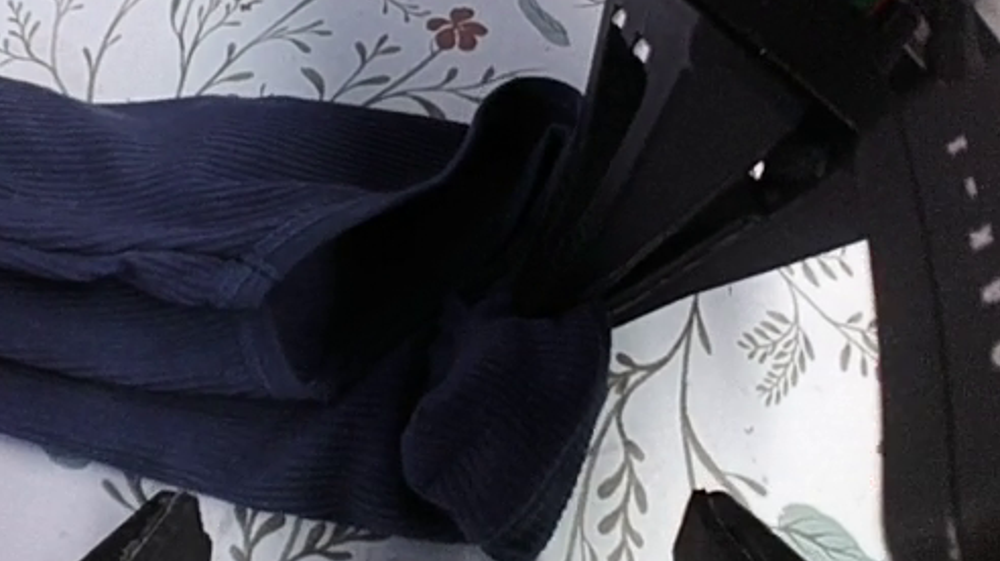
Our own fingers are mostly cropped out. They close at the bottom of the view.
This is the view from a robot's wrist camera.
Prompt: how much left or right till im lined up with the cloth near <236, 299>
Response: 0.038 metres left

